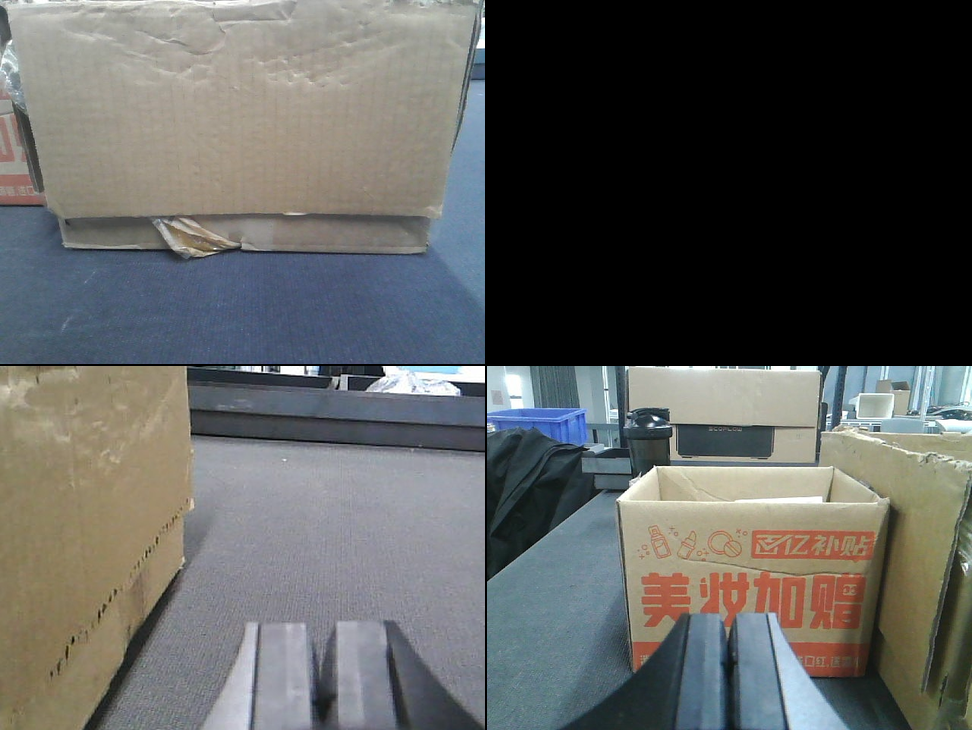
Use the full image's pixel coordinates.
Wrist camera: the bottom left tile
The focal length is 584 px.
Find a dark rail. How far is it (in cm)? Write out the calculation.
Position in the image: (437, 418)
Opposite edges: (442, 449), (445, 397)
Apparent span = sqrt((445 - 442)^2 + (449 - 397)^2) = 52 px
Actual span ≈ 8.2 cm
Depth = focal length * actual span / apparent span = 584 * 8.2 / 52 = 92.1 cm
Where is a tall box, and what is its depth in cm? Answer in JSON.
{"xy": [71, 502], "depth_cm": 27.7}
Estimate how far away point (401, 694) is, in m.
0.087
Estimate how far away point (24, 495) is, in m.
0.233
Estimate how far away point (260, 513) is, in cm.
64.2
